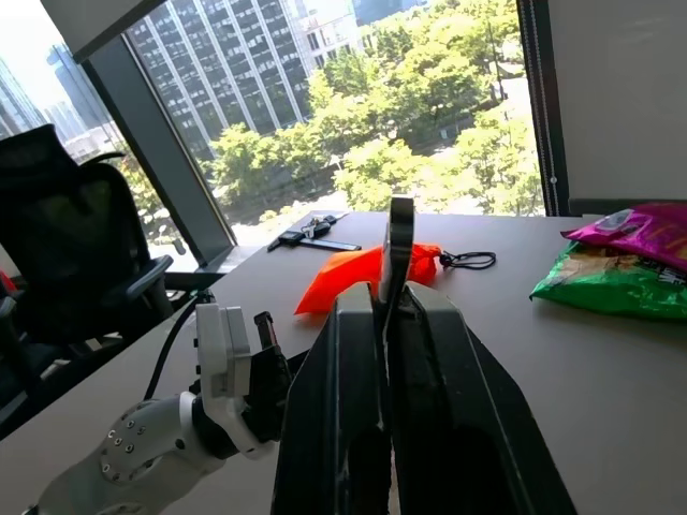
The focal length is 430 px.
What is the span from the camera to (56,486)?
0.299 meters

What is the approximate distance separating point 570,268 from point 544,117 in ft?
1.160

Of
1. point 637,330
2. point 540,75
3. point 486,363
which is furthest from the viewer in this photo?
point 540,75

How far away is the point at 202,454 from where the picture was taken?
0.288m

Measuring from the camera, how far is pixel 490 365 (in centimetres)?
6.8

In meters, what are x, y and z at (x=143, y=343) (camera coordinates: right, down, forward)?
(-0.342, 0.142, 0.734)

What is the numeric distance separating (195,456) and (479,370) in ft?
0.906

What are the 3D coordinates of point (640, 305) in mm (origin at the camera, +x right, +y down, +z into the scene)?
(282, 40, 396)

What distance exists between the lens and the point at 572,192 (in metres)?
0.706

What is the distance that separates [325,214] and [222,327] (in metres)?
0.618

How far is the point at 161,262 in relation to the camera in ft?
3.502

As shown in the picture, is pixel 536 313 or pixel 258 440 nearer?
pixel 258 440

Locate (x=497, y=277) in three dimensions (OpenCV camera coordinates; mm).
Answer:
(196, 19, 527)

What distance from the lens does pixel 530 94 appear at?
0.709 meters

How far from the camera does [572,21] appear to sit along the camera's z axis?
0.609m

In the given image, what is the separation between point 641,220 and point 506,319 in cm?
17.9

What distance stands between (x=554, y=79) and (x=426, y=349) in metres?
0.739

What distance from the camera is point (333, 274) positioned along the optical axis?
0.570m

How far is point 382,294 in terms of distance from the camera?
7.8cm

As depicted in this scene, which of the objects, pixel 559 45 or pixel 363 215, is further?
pixel 363 215

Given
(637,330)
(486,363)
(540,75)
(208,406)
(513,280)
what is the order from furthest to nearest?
(540,75), (513,280), (637,330), (208,406), (486,363)

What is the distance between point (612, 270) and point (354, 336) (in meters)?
0.440
